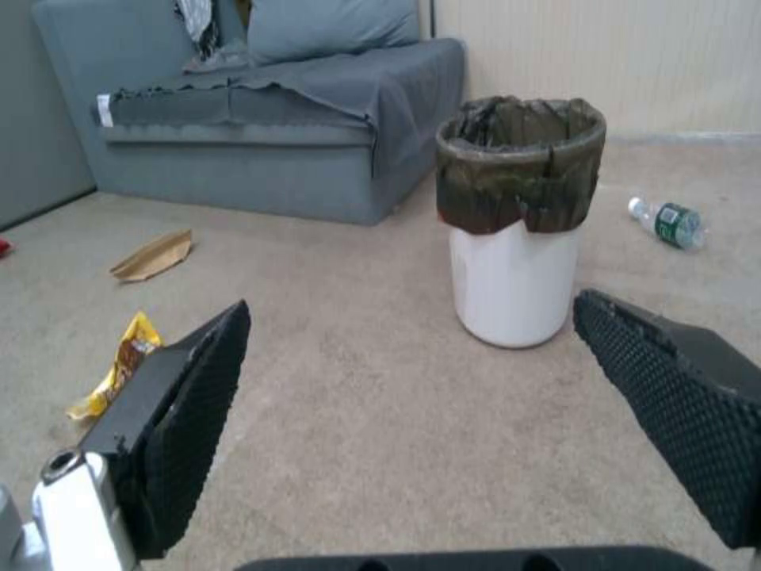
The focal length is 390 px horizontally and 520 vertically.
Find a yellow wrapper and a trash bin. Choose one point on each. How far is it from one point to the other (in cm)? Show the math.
Yellow wrapper: at (141, 338), depth ≈ 69.2 cm
Trash bin: at (516, 161), depth ≈ 51.0 cm
Difference across the image ≈ 63.2 cm
Depth difference = 69.2 - 51.0 = 18.2 cm
Distance = sqrt(difference across the image^2 + depth difference^2) = sqrt(63.2^2 + 18.2^2) = 65.8 cm
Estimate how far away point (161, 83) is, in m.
1.382
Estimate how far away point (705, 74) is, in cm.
120.7
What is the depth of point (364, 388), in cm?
61.7
